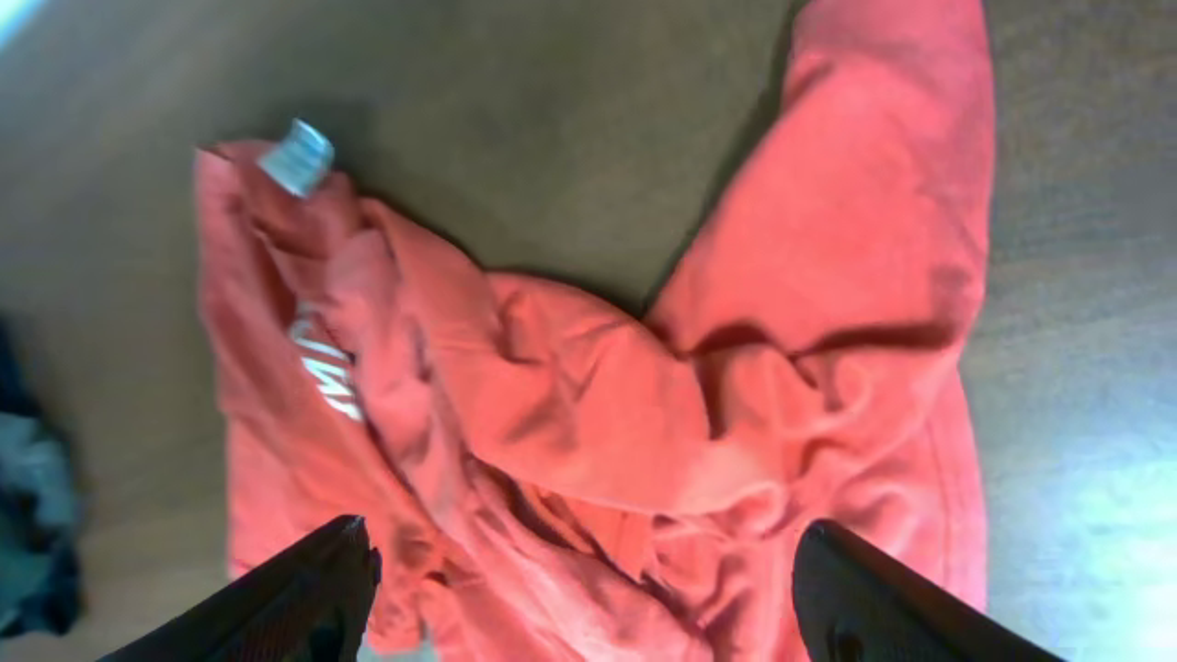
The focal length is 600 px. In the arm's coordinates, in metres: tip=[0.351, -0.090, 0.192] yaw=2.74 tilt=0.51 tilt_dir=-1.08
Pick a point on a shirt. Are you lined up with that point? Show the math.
Shirt: pixel (738, 385)
Spot straight below the gripper: (751, 364)
Error right in the image: about -0.005 m
Error up in the image: about -0.010 m
Image right, in the arm's axes = (cos(yaw), sin(yaw)) = (cos(2.74), sin(2.74)) = (-0.920, 0.391)
Image up, in the arm's axes = (-sin(yaw), cos(yaw)) = (-0.391, -0.920)
Move = error right * image right + error up * image up = -0.005 * (-0.920, 0.391) + (-0.010) * (-0.391, -0.920) = (0.009, 0.007) m
Goal = tip + move = (0.351, -0.090) + (0.009, 0.007) = (0.360, -0.083) m
Distance to move = sqrt(0.009^2 + 0.007^2) = 0.011 m
Lined up (within 0.02 m)? 0.011 < 0.02, so yes
